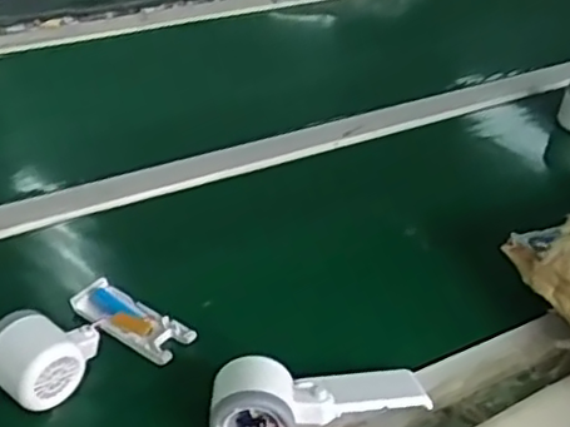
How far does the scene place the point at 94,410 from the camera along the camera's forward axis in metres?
0.573

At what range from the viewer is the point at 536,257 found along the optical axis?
2.101 ft

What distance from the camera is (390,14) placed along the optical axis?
1303mm

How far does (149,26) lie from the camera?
108.8cm

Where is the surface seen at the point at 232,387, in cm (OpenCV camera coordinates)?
(-3.7, 12.2, 53.0)

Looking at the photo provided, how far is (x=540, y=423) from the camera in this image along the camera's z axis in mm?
559

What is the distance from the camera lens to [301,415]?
52.6 cm

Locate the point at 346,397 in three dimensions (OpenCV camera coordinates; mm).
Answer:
(46, 138, 569)

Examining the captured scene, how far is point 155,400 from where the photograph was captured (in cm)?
58.4

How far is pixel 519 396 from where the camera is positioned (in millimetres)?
594

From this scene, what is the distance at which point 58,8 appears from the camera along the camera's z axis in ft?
3.522

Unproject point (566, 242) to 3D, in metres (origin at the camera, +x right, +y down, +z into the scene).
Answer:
(0.220, 0.024, 0.617)
